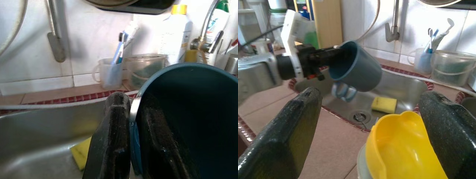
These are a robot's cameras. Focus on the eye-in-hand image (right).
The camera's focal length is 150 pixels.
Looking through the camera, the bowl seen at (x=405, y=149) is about 8.5 inches away.
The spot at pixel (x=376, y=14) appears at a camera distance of 22.5 inches.
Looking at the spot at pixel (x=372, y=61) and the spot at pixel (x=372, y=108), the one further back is the spot at pixel (x=372, y=108).
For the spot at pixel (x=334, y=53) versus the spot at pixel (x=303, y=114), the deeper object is the spot at pixel (x=334, y=53).
